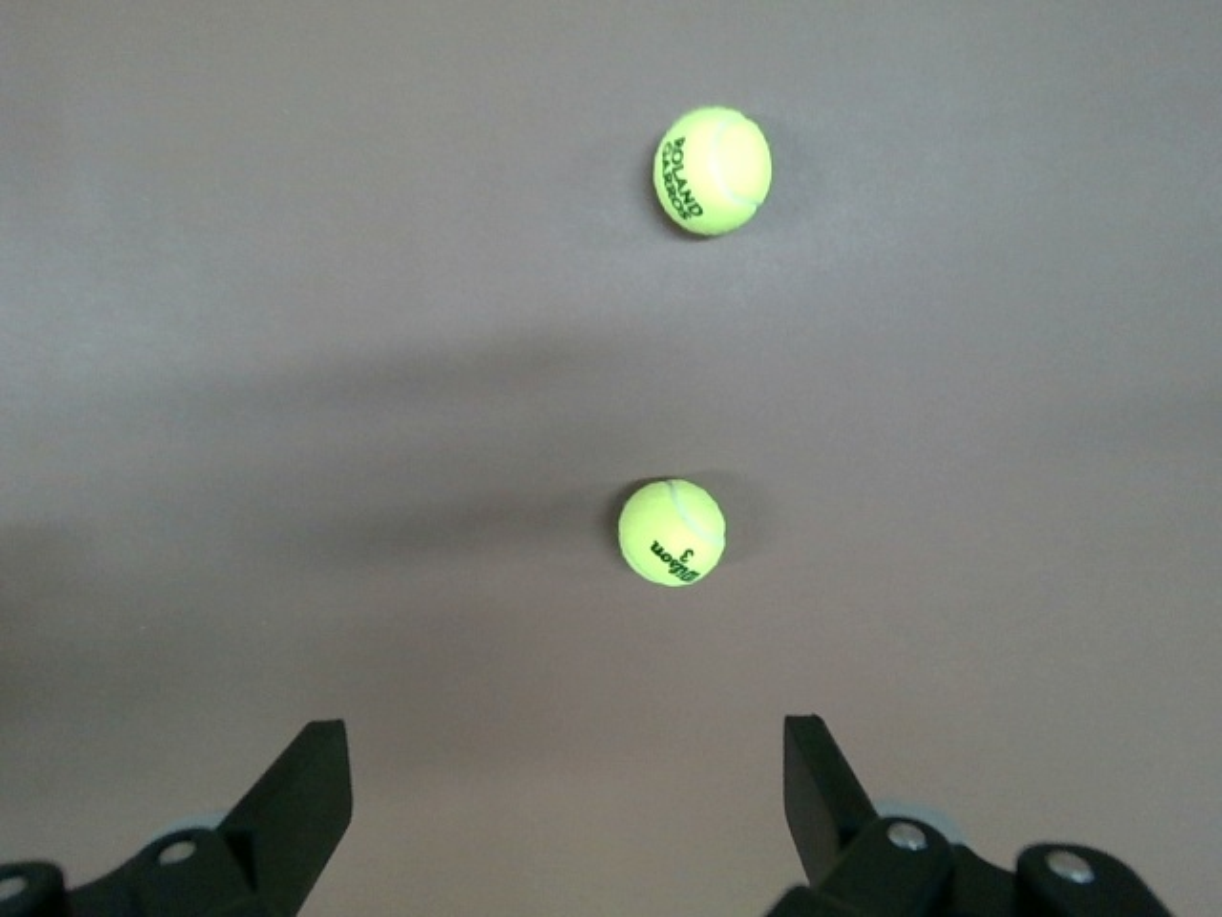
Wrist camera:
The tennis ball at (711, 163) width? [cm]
6.5 cm
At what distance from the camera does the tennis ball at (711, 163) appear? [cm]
39.9 cm
